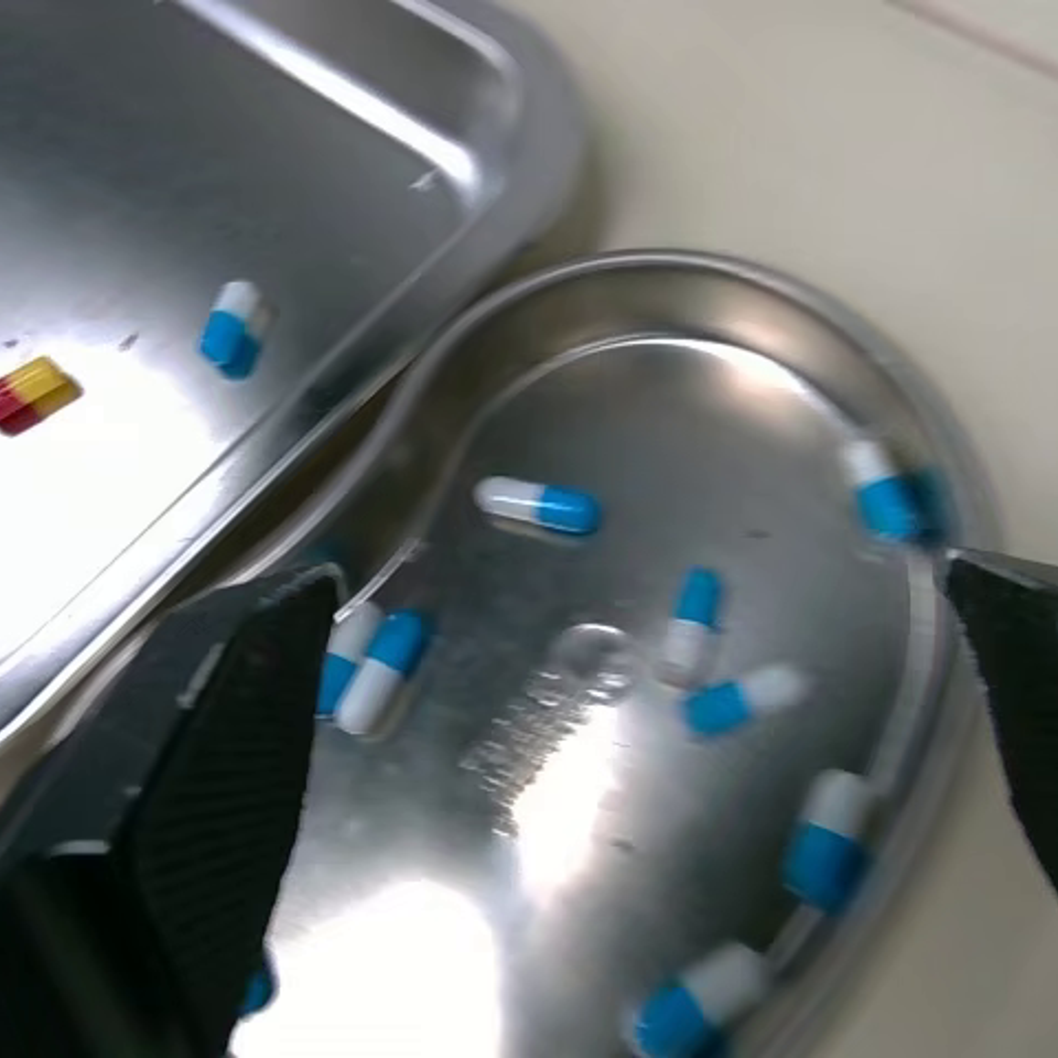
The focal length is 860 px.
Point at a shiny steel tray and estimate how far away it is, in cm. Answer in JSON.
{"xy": [73, 166], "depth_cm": 21.6}
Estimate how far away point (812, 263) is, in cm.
17.5
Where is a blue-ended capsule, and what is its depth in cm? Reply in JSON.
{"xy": [823, 865], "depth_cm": 12.9}
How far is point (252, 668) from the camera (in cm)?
7.4
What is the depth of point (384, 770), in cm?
14.8
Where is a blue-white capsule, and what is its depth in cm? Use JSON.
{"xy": [554, 508], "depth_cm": 15.9}
